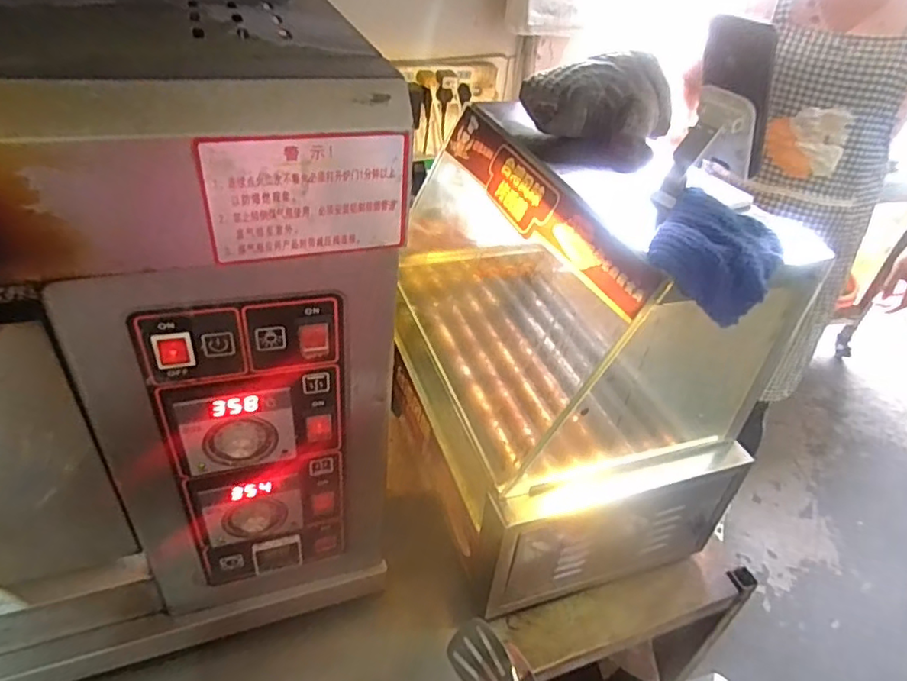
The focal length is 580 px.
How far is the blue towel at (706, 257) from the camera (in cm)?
55.2
